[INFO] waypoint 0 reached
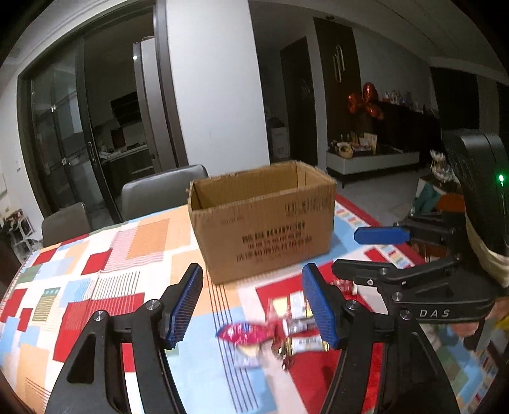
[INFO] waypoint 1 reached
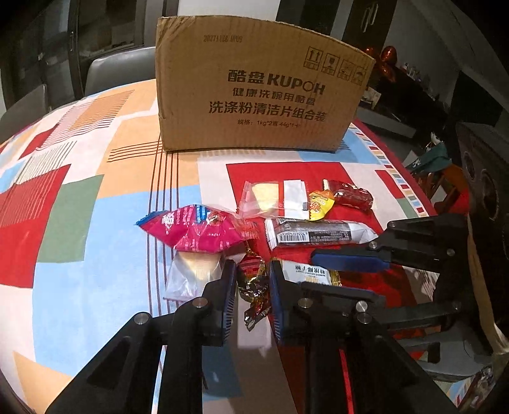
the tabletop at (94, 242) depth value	12.7 cm
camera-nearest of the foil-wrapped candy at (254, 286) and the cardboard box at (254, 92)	the foil-wrapped candy
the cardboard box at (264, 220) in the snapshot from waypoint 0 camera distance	28.4 cm
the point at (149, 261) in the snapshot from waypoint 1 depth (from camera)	12.9 cm
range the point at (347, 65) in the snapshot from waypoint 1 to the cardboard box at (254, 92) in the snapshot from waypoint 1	10.8 cm
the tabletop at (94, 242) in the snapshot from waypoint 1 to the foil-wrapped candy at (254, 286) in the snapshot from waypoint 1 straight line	13.8 cm
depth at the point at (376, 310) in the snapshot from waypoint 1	8.1 cm
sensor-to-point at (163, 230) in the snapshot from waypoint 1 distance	11.0 cm
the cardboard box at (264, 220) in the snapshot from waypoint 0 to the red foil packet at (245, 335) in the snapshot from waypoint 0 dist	16.2 cm
